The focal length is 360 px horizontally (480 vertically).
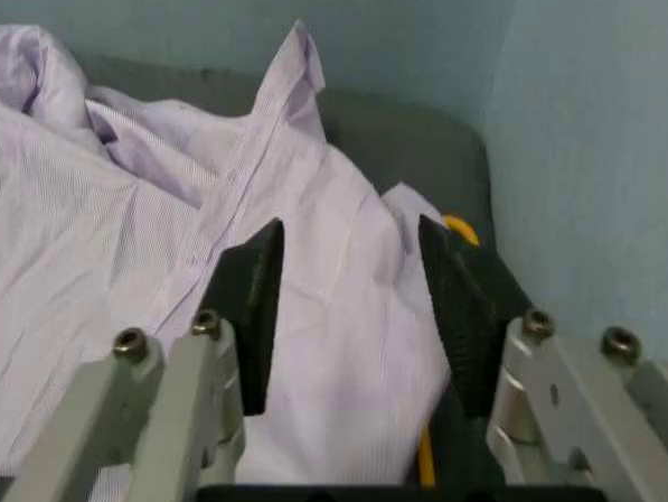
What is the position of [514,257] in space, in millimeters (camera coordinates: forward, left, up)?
(366, -177, -4)

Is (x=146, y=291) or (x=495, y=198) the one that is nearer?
(x=146, y=291)

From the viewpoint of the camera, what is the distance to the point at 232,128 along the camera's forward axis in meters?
0.38

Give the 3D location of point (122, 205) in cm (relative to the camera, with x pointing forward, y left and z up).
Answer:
(33.5, 19.9, 3.2)

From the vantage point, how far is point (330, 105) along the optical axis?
542 millimetres

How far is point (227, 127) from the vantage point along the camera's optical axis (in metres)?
0.38

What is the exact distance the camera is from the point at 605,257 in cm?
23.2

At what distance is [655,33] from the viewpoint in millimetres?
228

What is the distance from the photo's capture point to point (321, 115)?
52.5 cm

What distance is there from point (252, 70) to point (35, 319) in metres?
0.41

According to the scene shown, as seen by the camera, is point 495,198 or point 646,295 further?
point 495,198

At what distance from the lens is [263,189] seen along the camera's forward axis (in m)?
0.35

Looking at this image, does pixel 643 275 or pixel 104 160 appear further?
pixel 104 160

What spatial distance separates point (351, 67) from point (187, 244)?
1.132 ft

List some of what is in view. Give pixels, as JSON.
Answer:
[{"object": "yellow hanger", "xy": [459, 228]}]

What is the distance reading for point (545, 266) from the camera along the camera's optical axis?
0.30 meters

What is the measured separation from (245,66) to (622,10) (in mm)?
495

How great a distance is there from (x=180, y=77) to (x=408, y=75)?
36.9cm
